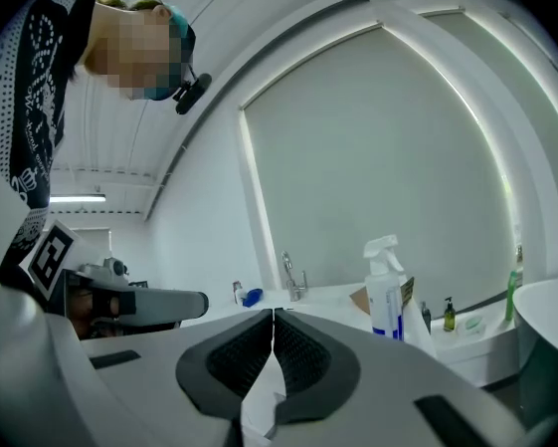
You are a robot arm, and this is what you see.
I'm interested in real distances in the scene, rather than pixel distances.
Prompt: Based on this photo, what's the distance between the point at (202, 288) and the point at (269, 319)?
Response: 169.3 centimetres.

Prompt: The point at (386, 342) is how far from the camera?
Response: 4.8 centimetres.

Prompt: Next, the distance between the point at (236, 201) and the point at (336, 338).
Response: 113.2 centimetres.

